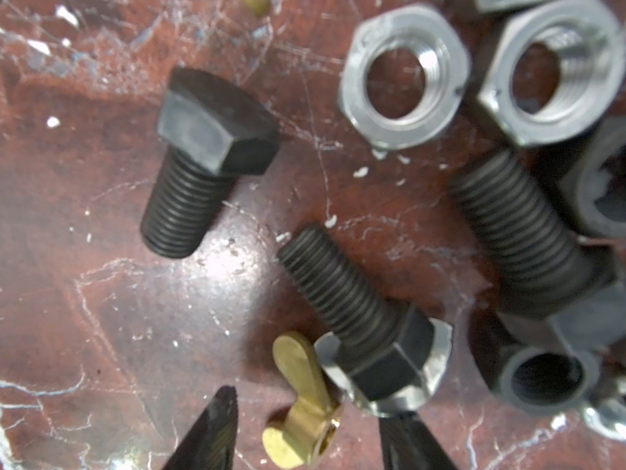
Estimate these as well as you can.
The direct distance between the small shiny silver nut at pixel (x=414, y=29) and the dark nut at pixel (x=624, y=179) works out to 61 mm.
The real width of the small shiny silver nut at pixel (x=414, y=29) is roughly 24 mm.
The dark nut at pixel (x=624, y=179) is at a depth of 72 mm.
